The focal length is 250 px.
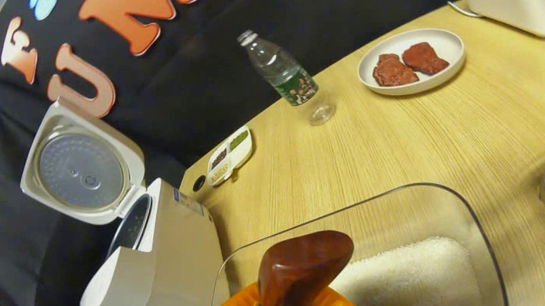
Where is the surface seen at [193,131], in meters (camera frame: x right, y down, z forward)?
(-0.252, -0.079, 0.761)

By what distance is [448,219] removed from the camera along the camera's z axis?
0.588 ft

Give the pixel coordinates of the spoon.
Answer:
[301,268]

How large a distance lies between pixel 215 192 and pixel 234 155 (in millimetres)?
111

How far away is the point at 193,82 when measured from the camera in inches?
25.18

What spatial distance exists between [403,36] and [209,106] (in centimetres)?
54.8

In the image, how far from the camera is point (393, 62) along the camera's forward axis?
0.377m

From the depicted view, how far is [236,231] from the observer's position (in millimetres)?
408

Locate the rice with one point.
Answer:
[415,283]

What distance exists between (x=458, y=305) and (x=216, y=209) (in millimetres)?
482

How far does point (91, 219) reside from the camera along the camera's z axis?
436mm

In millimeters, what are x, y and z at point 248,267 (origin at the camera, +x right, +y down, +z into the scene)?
(-37, 191, 328)

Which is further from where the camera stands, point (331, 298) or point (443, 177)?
point (443, 177)

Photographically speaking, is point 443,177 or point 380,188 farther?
point 380,188

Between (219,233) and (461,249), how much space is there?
1.333 feet

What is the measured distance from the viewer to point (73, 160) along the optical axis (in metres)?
0.345

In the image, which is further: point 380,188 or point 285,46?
point 285,46

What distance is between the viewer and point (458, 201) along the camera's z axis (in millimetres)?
182

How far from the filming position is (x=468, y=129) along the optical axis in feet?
0.716
